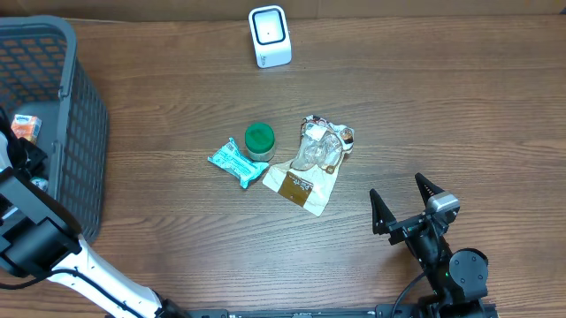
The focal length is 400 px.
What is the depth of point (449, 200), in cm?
70.4
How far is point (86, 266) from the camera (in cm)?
56.8
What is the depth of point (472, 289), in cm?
57.8
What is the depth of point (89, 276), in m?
0.576
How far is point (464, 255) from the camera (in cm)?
59.6
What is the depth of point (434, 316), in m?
0.641
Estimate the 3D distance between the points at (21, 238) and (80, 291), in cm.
11.9
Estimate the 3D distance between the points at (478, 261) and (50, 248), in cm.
59.6
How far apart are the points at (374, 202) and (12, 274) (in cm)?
55.7
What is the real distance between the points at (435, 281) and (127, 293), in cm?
49.2
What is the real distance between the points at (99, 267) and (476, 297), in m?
0.545
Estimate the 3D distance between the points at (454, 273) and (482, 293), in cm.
4.6
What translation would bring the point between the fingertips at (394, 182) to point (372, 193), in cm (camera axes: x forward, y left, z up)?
-1.7, 4.5, -2.0
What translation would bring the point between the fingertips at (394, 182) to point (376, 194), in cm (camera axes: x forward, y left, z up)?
-2.7, 4.0, -2.0
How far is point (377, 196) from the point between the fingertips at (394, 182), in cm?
5.5
